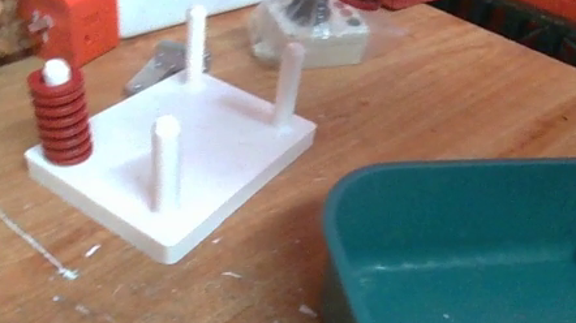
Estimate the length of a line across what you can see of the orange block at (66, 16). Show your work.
Real size ≈ 7.4 cm
Endpoints: (27, 24), (117, 6)
Apparent size = √((117 − 27)² + (24 − 6)²) = 92 px
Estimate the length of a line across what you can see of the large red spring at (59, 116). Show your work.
Real size ≈ 2.9 cm
Endpoints: (37, 120), (88, 112)
Apparent size = √((88 − 37)² + (120 − 112)²) = 52 px
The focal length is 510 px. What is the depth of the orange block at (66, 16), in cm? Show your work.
Depth = focal length × real size ÷ apparent size = 510 × 7.4 ÷ 92 = 41.0 cm
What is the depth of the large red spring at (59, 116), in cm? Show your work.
Depth = focal length × real size ÷ apparent size = 510 × 2.9 ÷ 52 = 28.4 cm
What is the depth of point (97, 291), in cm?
25.6
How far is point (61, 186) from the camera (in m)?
0.298
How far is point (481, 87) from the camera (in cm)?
47.2
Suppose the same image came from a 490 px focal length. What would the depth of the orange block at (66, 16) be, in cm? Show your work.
Depth = focal length × real size ÷ apparent size = 490 × 7.4 ÷ 92 = 39.4 cm
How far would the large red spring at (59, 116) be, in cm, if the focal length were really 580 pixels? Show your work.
Depth = focal length × real size ÷ apparent size = 580 × 2.9 ÷ 52 = 32.3 cm
